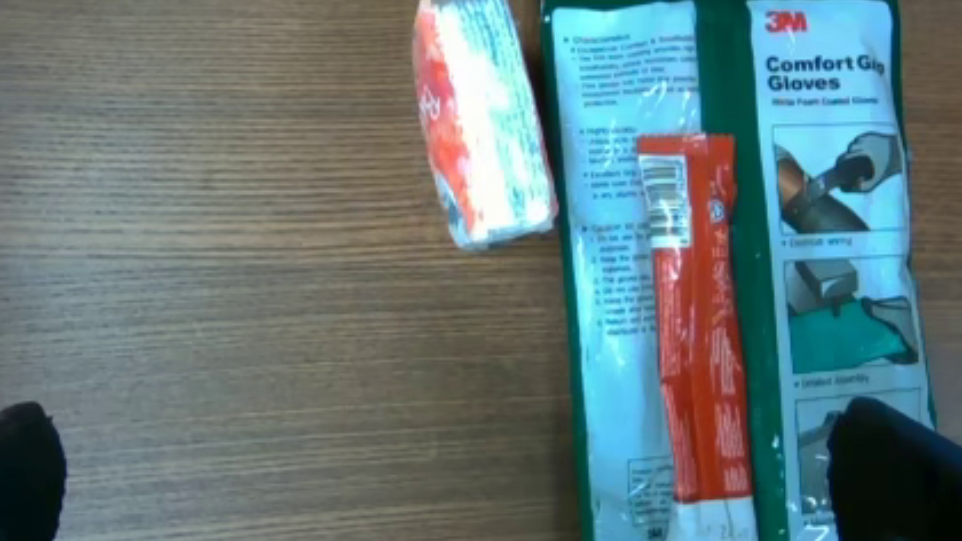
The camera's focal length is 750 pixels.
Q: Estimate the sideways and vertical offset of the pale green plastic packet from the gripper's line of sight. I need it in m. Count right and up as positive.
A: (0.096, 0.005)
